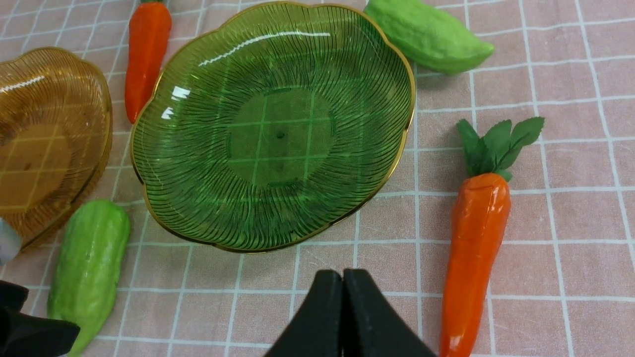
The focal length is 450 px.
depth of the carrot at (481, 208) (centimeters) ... 31
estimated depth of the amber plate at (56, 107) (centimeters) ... 50
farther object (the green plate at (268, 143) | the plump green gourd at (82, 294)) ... green plate
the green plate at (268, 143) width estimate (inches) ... 10
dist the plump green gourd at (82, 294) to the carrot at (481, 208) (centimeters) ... 31
